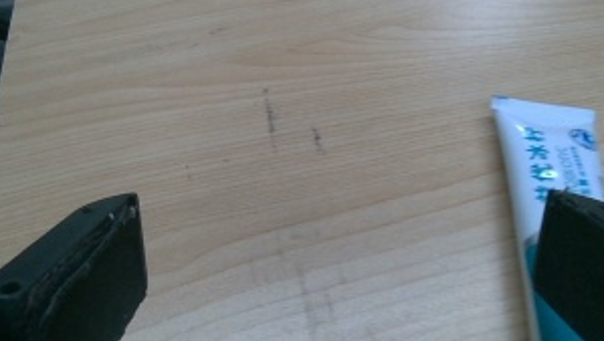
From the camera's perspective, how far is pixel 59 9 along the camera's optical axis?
0.934ft

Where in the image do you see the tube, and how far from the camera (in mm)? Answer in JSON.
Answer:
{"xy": [554, 158], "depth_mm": 178}

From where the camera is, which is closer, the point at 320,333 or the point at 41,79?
the point at 320,333

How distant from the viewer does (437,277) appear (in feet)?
0.563

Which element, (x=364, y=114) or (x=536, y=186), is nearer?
(x=536, y=186)

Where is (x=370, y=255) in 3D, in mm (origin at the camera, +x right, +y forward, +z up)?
(28, 178, -35)

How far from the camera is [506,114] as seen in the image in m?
0.196

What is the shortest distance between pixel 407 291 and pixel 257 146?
3.77 inches

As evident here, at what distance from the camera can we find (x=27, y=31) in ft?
0.902

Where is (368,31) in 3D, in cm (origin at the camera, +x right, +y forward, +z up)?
(3.7, 24.9, 7.8)

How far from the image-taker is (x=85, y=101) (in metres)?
0.238

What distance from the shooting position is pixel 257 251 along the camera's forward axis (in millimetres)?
183

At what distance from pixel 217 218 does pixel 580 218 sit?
0.466ft

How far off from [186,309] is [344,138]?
0.343 feet

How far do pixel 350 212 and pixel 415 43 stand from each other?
10.9 cm

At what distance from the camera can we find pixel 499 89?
21.9 cm

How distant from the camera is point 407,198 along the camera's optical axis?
0.191 m

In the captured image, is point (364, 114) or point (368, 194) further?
point (364, 114)
